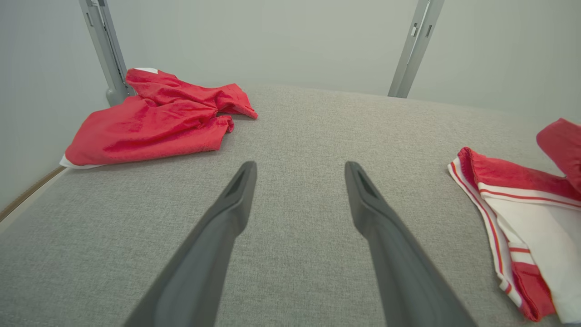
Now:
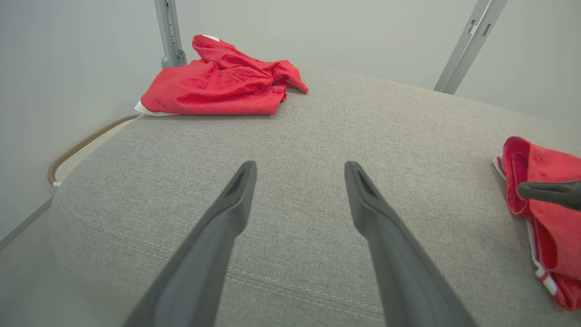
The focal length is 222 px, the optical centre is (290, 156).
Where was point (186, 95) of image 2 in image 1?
[114, 143]
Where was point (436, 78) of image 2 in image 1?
[389, 82]
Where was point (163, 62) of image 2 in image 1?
[108, 95]
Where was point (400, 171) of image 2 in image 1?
hidden
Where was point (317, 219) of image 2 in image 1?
[270, 269]
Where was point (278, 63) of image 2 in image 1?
[221, 91]
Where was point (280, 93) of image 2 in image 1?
[225, 125]
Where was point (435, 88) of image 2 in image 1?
[388, 92]
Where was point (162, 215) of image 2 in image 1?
[89, 295]
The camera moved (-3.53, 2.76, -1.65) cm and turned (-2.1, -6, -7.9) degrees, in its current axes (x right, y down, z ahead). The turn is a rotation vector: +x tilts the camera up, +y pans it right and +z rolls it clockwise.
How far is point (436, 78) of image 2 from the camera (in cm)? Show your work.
Match in image 1: (389, 82)
Lens distortion: small
With the camera's turn undone = (389, 82) rotated by (2.1, 6, 7.9) degrees = (430, 85)
Shift in y = 85 - 78 = 7 px, too small to triangulate
Depth by eye ~ 74.4 cm
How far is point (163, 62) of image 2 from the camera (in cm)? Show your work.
Match in image 1: (108, 95)
Lens distortion: too large to triangulate
Depth by eye ~ 75.7 cm
